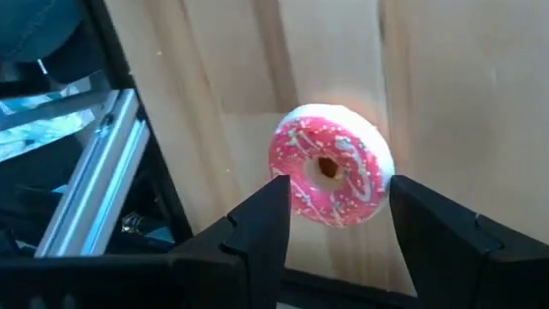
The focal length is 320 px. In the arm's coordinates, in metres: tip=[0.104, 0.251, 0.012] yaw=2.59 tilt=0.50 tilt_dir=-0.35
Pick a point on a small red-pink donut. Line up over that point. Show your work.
Small red-pink donut: at (331, 176)
Spot straight below the gripper: (351, 183)
Gap right in the picture: about -0.009 m
Gap up in the picture: about -0.002 m
Picture right, in the arm's axes = (cos(yaw), sin(yaw)) = (cos(2.59), sin(2.59)) = (-0.852, 0.524)
Picture up, in the arm's axes = (-sin(yaw), cos(yaw)) = (-0.524, -0.852)
Move = gap right * picture right + gap up * picture up = -0.009 * (-0.852, 0.524) + (-0.002) * (-0.524, -0.852) = (0.009, -0.003) m
Target = tip + move = (0.104, 0.251) + (0.009, -0.003) = (0.113, 0.248) m
Length of the move = sqrt(0.009^2 + (-0.003)^2) = 0.009 m
Already lined up (within 0.02 m)? 0.009 < 0.02, so yes
